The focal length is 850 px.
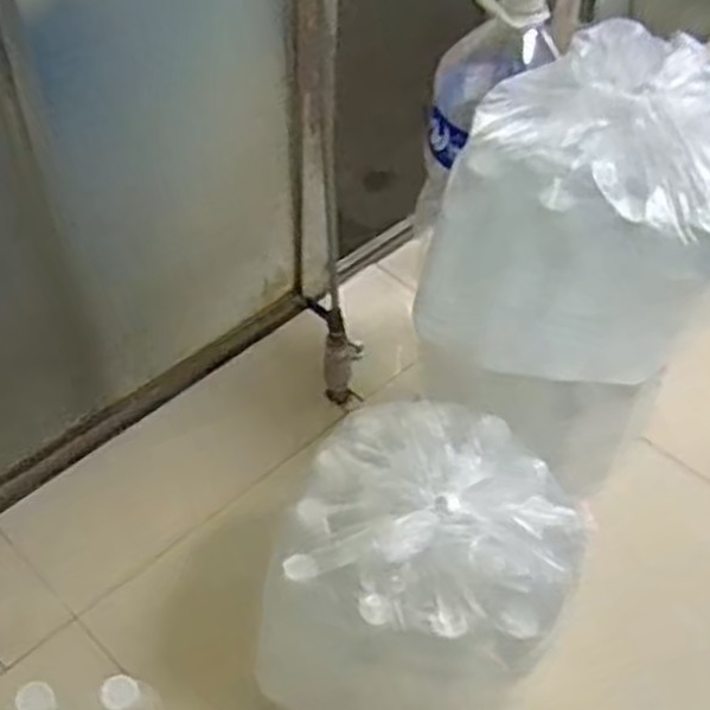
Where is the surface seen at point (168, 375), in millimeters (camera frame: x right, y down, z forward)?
(-230, 27, 1039)

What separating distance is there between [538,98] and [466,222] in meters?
0.108

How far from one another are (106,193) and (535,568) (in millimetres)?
579

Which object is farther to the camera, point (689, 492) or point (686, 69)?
point (689, 492)

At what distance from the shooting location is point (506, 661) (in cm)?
62.2

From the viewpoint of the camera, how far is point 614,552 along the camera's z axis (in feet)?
3.119

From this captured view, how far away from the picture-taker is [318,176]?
104.0 centimetres

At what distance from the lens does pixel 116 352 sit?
0.969m

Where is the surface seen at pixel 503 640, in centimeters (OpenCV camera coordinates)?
(10.9, 21.2, 61.7)

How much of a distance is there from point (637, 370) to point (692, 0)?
4.300 ft

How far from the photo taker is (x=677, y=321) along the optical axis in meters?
0.737

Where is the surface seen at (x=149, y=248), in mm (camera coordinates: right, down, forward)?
(-232, -116, 967)

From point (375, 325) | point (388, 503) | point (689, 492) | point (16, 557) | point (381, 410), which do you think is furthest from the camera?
point (375, 325)

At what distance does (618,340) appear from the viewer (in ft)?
2.526

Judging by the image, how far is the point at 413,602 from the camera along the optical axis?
62.5 cm

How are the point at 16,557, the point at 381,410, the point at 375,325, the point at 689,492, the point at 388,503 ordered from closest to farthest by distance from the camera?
the point at 388,503 < the point at 381,410 < the point at 16,557 < the point at 689,492 < the point at 375,325

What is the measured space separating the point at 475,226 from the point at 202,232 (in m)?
0.380

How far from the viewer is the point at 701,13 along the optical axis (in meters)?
1.847

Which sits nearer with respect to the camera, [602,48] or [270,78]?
[602,48]

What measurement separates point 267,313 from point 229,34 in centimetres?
32.9

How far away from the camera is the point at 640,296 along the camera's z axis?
2.371 ft

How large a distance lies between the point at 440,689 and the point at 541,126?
459 millimetres

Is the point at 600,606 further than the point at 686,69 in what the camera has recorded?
Yes
